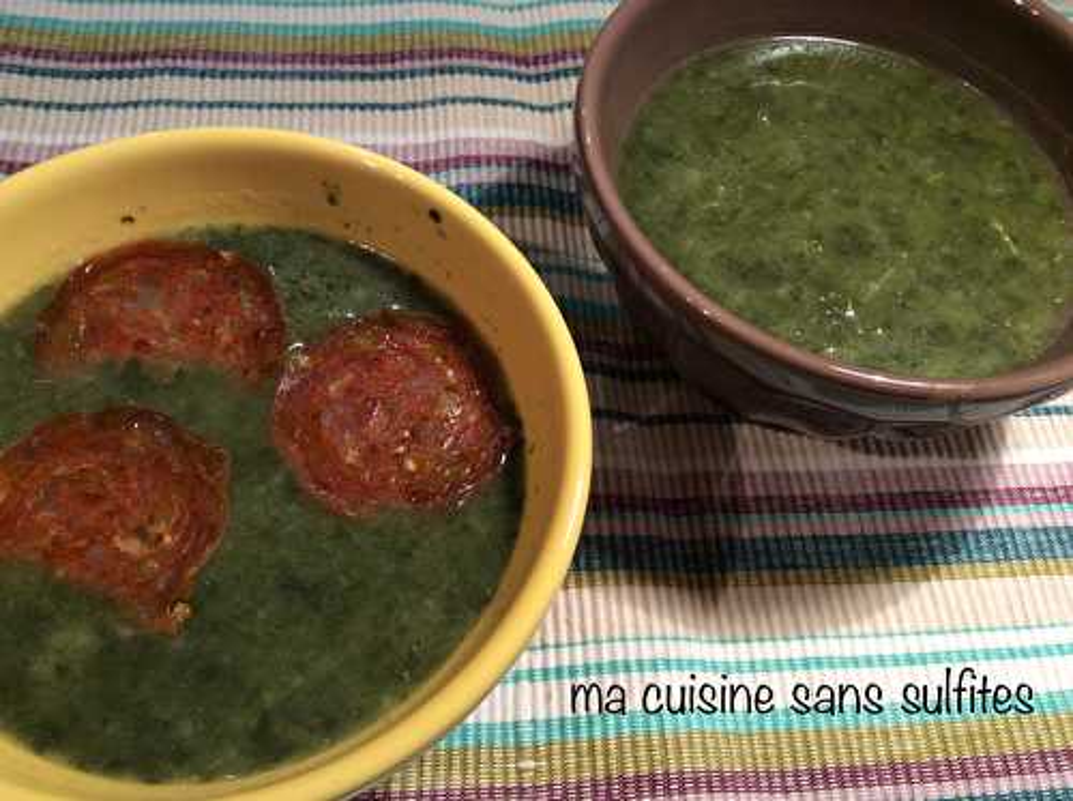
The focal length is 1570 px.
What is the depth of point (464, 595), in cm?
30.0
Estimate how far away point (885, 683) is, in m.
0.341
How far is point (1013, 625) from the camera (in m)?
0.350
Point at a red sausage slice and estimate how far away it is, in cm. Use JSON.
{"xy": [164, 312], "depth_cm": 32.3}
